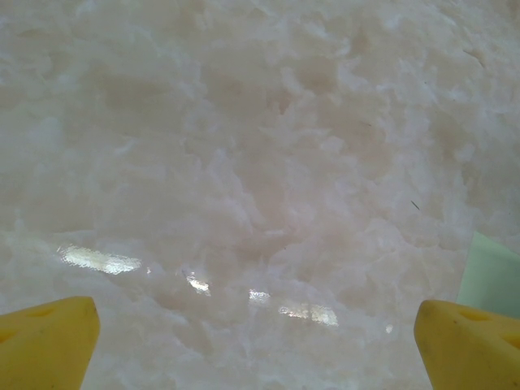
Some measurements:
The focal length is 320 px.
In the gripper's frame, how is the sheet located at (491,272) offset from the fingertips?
Right 20.2 centimeters, then down 10.5 centimeters, then forward 14.8 centimeters

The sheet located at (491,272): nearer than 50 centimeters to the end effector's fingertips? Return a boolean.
True

